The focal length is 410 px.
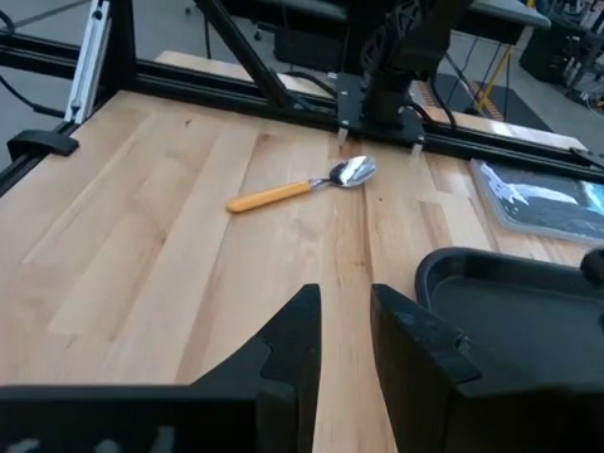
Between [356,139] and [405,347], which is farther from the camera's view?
[356,139]

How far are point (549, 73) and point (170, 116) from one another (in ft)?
16.10

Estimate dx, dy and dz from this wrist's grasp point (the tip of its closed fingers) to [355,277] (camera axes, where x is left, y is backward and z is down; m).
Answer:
(-0.034, -0.250, 0.026)

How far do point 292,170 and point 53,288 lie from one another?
270 mm

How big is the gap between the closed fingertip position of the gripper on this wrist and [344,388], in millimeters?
189

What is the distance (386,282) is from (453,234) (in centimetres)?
12.1

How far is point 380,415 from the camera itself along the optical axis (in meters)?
0.26

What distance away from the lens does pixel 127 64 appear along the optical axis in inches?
21.21

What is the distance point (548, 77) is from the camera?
4273mm

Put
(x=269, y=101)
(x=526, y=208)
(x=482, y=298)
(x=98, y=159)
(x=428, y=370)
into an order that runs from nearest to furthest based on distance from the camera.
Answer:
1. (x=428, y=370)
2. (x=482, y=298)
3. (x=98, y=159)
4. (x=526, y=208)
5. (x=269, y=101)

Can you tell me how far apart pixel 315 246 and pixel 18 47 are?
0.51 meters

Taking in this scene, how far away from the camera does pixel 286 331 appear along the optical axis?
0.08 metres

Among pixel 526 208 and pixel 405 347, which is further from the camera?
pixel 526 208

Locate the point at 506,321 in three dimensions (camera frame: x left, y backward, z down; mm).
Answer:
(-179, -349, 83)

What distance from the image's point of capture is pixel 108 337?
0.27m

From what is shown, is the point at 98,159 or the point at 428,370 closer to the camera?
the point at 428,370

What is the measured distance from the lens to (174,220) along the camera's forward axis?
0.37 m

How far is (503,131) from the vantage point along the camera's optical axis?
0.69 metres

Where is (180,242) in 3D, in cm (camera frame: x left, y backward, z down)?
(10.4, -35.4, 1.4)

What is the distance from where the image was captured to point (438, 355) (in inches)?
2.70

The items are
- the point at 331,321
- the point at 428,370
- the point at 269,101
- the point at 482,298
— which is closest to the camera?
the point at 428,370

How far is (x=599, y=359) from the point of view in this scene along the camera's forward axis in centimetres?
33.5

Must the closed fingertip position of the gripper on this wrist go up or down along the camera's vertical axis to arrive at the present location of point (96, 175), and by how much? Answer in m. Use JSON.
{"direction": "up", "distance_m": 0.069}

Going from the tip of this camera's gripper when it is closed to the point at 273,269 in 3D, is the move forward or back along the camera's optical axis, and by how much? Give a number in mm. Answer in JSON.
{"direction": "forward", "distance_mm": 239}

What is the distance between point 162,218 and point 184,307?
0.11 metres

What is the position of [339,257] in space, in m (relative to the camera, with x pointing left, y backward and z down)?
(-0.034, -0.375, 0.028)

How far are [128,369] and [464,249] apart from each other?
0.30 metres
